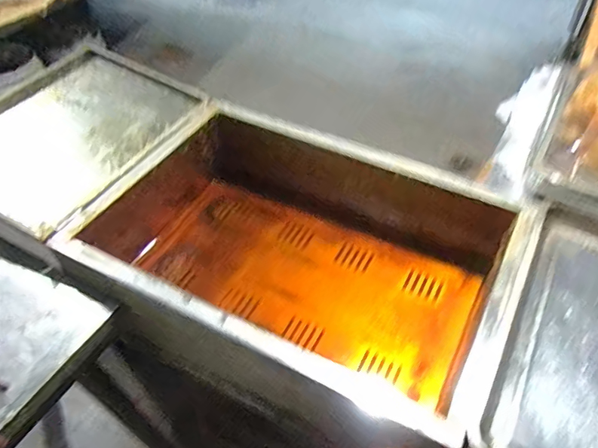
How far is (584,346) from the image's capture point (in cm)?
56.2

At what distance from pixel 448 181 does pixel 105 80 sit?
677 millimetres

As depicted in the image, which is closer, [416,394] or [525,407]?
[525,407]

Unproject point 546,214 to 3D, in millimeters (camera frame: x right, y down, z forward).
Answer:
(367, -13, 672)

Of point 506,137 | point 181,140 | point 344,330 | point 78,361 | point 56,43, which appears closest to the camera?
point 78,361

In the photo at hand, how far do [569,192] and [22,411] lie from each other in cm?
81.8

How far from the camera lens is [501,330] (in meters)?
0.56

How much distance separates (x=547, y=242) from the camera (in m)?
0.67

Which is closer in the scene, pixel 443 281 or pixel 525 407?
pixel 525 407

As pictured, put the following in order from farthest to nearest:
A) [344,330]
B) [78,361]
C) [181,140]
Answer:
[181,140] > [344,330] > [78,361]

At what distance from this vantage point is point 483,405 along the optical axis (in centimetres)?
51.4

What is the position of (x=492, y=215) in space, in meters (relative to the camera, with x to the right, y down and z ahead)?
(0.374, -0.015, 0.881)

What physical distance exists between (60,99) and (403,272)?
0.72m

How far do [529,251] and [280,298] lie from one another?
0.40 m

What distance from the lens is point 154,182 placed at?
81.7 cm

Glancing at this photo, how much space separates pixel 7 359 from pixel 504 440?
2.075 ft

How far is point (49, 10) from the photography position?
1.81 m

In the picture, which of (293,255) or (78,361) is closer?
(78,361)

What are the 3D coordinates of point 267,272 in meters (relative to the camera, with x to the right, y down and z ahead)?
(-0.056, 0.089, 0.827)

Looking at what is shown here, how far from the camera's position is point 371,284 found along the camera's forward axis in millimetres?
805

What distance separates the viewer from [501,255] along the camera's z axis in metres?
0.67

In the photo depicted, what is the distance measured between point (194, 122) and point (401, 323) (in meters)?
0.52

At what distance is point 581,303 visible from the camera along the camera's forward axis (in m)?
0.60
